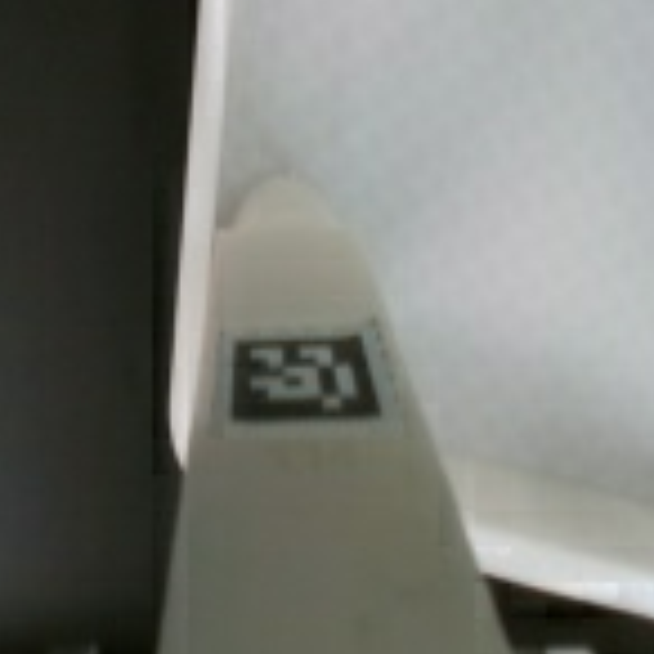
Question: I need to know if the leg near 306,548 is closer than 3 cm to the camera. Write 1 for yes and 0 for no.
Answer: 0

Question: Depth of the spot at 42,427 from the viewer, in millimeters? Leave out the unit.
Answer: 188

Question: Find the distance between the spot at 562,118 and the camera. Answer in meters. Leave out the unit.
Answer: 0.185

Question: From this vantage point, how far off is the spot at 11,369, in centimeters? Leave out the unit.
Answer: 18.5

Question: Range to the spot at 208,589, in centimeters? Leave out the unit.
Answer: 6.1

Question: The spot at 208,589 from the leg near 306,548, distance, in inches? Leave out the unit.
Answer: 0.4

